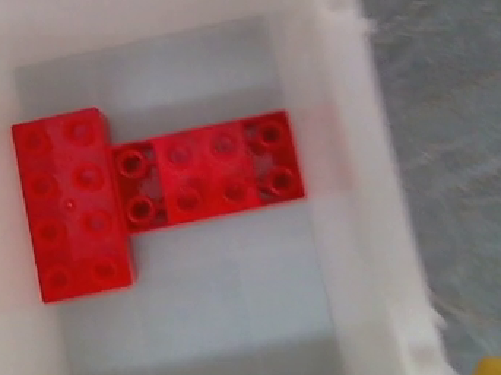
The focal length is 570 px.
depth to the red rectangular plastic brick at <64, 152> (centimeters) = 19.3
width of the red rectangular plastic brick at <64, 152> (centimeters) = 3.0
